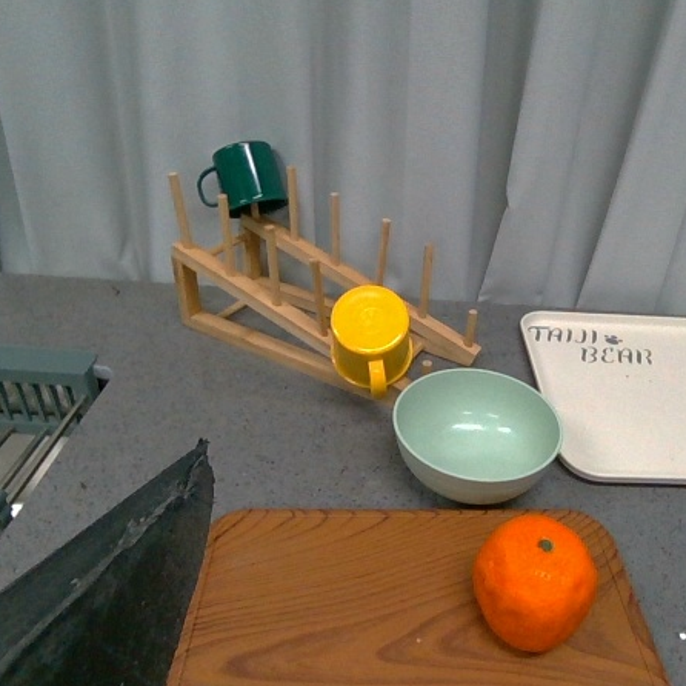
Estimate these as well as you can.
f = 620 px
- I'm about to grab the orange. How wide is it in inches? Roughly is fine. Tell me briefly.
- It's about 3 inches across.
